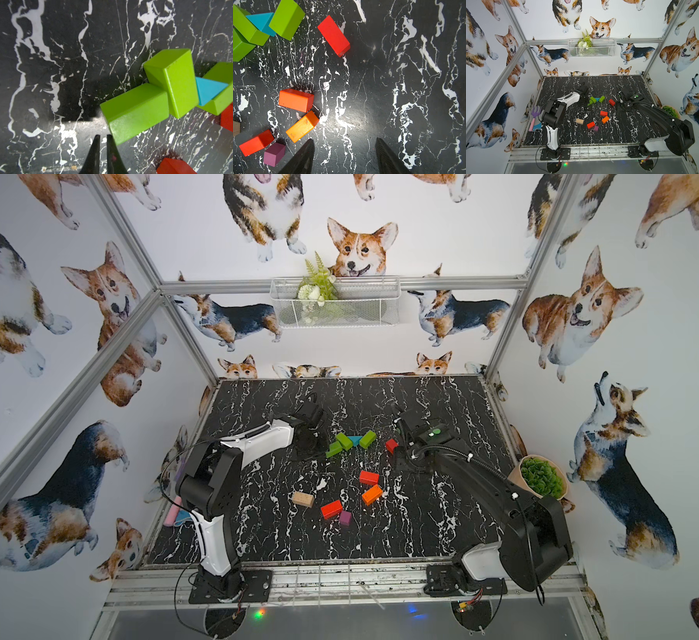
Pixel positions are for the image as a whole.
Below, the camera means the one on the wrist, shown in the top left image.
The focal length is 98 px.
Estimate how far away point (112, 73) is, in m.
0.097
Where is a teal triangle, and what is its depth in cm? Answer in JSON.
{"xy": [209, 92], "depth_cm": 10.0}
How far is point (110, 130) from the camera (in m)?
0.082
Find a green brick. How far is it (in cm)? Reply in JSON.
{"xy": [135, 111], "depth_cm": 8.3}
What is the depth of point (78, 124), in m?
0.103
